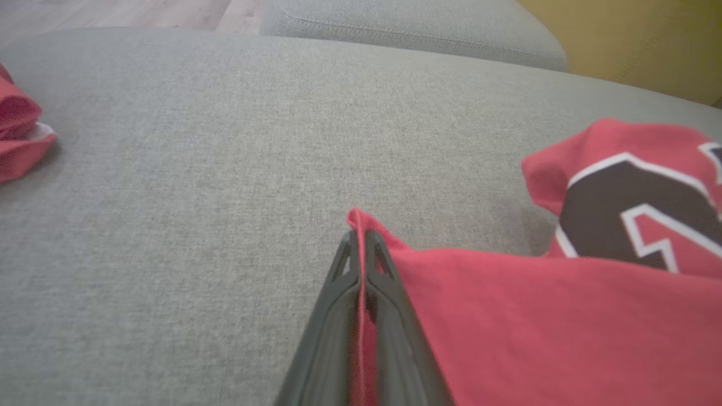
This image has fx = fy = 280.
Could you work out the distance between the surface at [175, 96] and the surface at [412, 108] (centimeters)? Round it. 16 centimeters.
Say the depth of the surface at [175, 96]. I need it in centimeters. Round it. 17 centimeters.
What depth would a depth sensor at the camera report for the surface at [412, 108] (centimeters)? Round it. 20 centimeters.
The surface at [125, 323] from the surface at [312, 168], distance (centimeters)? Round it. 10 centimeters.
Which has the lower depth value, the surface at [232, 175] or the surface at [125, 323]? The surface at [125, 323].
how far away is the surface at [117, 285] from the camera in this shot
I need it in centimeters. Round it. 10 centimeters.
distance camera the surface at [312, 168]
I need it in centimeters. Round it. 15 centimeters.
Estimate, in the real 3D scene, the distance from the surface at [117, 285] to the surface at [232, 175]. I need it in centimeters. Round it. 7 centimeters.
